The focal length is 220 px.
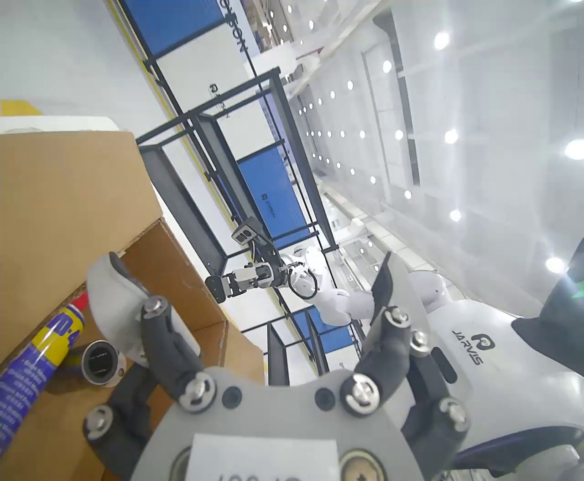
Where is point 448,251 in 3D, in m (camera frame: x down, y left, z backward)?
(0.175, -4.040, -5.057)

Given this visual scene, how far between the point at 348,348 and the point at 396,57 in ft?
18.598

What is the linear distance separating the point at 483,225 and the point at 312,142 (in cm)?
475.9

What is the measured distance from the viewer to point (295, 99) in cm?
607.4

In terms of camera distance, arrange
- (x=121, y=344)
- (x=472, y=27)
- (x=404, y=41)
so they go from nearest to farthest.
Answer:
1. (x=121, y=344)
2. (x=472, y=27)
3. (x=404, y=41)

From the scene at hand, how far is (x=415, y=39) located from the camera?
3.633m

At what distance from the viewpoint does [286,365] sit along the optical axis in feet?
5.752

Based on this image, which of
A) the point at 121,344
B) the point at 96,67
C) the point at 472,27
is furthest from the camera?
the point at 472,27

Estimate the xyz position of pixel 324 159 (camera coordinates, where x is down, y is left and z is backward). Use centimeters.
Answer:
(-264.7, -141.5, -674.9)

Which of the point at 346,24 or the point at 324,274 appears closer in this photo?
the point at 324,274

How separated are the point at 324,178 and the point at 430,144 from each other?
314.3 cm

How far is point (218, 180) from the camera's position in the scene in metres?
2.975

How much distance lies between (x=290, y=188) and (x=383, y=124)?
150.72 inches

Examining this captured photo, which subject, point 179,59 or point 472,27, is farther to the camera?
point 472,27

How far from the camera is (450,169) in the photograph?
4.240 meters

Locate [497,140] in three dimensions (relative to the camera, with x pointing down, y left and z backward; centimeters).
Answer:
(-171.1, -358.1, -330.4)

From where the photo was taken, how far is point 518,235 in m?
3.620

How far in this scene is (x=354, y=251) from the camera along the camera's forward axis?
21.590ft

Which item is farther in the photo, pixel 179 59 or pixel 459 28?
pixel 459 28

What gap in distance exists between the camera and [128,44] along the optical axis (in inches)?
79.83

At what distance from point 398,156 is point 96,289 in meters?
6.318

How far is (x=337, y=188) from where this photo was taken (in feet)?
23.474

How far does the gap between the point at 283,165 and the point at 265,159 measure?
0.770 ft
